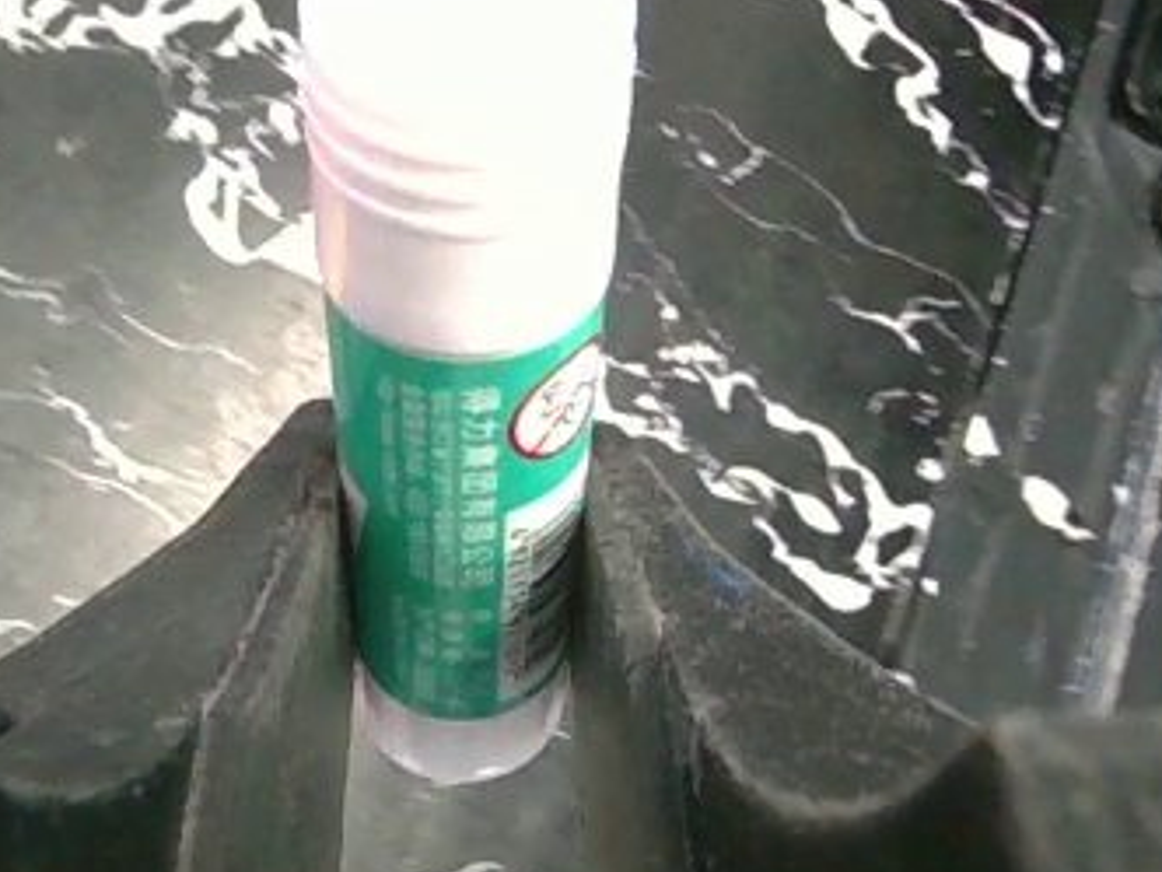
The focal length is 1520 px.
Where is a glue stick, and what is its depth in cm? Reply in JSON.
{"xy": [467, 1], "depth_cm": 9.3}
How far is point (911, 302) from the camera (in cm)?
42.5
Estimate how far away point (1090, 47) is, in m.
0.483
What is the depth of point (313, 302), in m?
0.343
